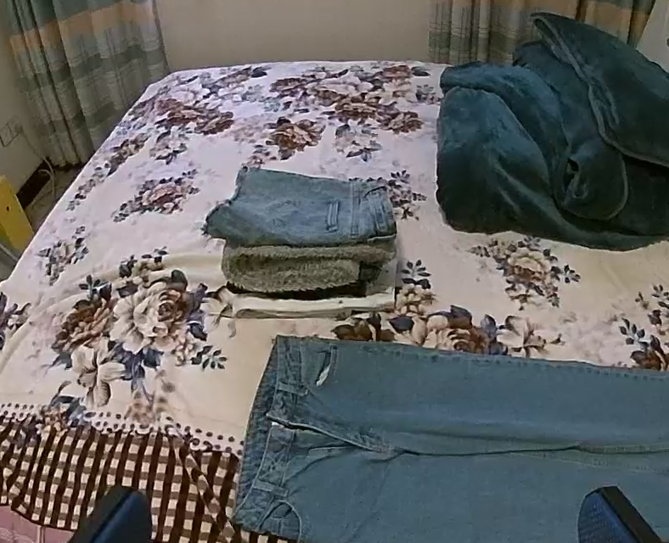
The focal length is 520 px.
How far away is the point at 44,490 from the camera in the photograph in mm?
675

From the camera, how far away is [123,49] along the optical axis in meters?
1.861

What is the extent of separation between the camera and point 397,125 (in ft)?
4.571

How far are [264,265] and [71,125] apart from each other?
167.7 centimetres

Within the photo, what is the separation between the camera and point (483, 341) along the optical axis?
0.881 m

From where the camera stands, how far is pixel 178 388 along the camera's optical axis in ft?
2.651

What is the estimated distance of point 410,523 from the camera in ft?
2.130

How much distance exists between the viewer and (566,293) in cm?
95.7

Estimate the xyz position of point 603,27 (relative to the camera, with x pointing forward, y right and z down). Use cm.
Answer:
(160.3, 96.6, -94.1)

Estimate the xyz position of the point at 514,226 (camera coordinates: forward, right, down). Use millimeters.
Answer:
(1052, 374, -101)

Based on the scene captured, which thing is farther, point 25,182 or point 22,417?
point 25,182

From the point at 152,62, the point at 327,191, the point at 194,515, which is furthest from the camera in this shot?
the point at 152,62

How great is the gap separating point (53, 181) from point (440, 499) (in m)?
2.159

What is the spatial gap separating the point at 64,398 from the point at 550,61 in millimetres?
1390

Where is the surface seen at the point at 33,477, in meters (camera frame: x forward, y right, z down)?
(0.690, -0.490, 0.311)

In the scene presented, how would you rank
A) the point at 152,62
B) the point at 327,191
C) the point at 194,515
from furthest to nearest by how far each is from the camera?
the point at 152,62 → the point at 327,191 → the point at 194,515

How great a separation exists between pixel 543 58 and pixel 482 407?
103.4 centimetres

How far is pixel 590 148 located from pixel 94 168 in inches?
48.87

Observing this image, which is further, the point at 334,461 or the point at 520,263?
the point at 520,263

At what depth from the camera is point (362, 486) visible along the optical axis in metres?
0.691

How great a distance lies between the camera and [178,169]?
1.272m

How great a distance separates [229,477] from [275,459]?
0.072 metres

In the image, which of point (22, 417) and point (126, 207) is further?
point (126, 207)
